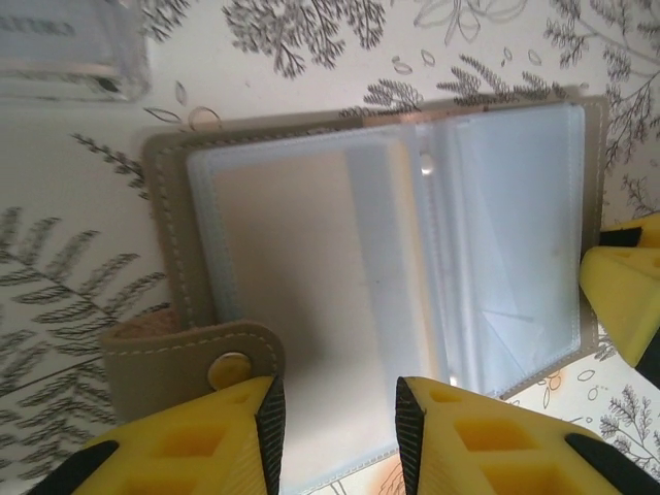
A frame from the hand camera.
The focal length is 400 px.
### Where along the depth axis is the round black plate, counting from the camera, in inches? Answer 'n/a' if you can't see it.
n/a

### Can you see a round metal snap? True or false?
true

